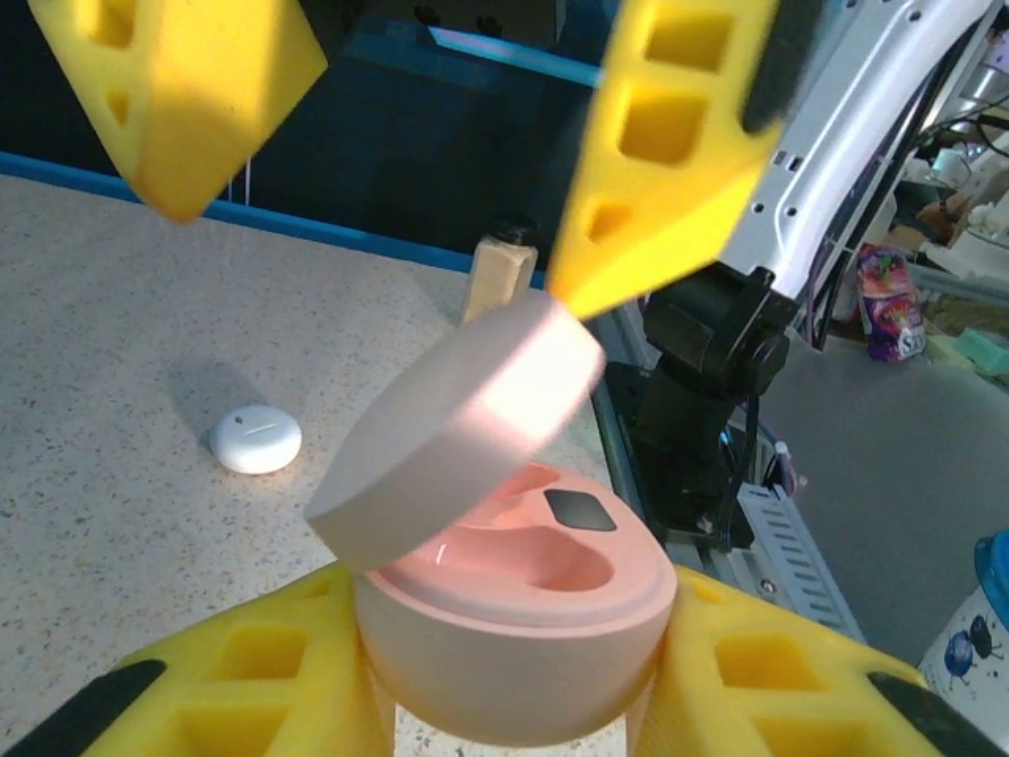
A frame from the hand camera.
width of the white round case @ (256, 439) in scene (mm): 49
real distance the white round case @ (256, 439) to the pink case @ (521, 631) (mm): 317
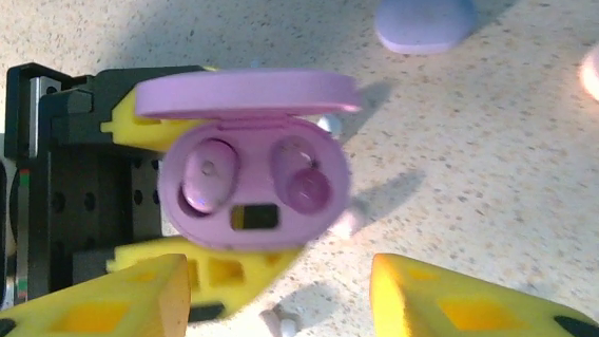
width of the darker earbud @ (210, 171) in scene (mm): 16
real distance the closed purple case @ (425, 18) to the pink charging case @ (251, 192) (mm): 181
